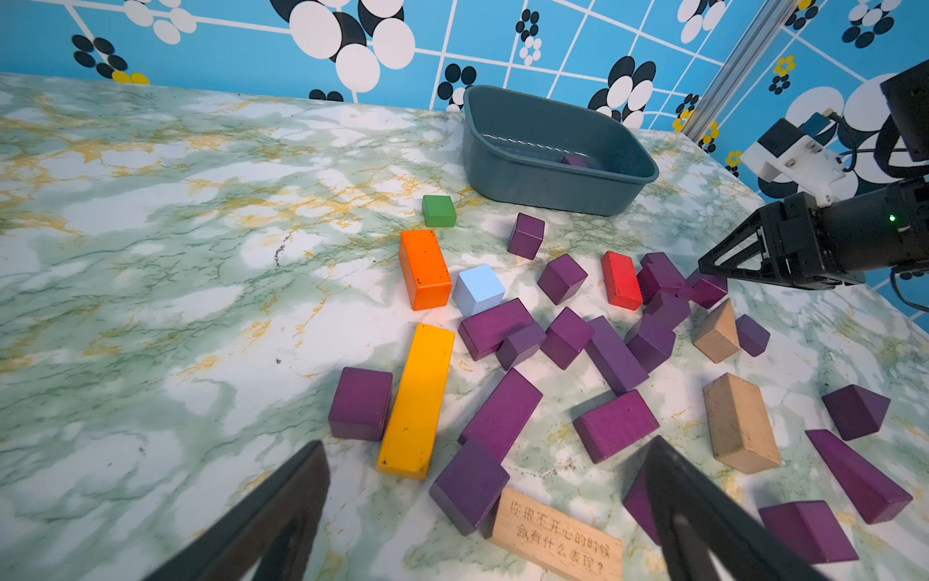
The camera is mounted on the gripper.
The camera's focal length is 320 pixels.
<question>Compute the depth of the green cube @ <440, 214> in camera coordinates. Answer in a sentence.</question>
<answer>It's 13.0 inches away.</answer>
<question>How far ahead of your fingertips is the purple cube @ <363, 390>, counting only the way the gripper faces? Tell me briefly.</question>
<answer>Roughly 3.1 inches.</answer>
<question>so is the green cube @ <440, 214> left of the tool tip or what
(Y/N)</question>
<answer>Y</answer>
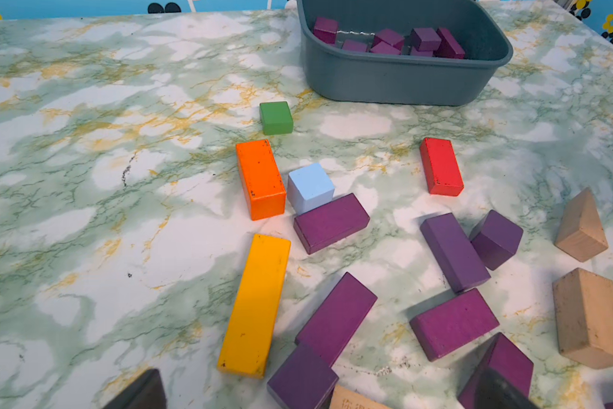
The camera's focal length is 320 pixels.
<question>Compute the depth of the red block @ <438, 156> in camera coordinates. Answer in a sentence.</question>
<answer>It's 12.8 inches away.</answer>
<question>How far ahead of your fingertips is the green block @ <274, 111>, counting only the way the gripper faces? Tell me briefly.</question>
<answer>Roughly 10.7 inches.</answer>
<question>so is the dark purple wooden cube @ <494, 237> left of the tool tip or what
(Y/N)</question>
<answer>N</answer>
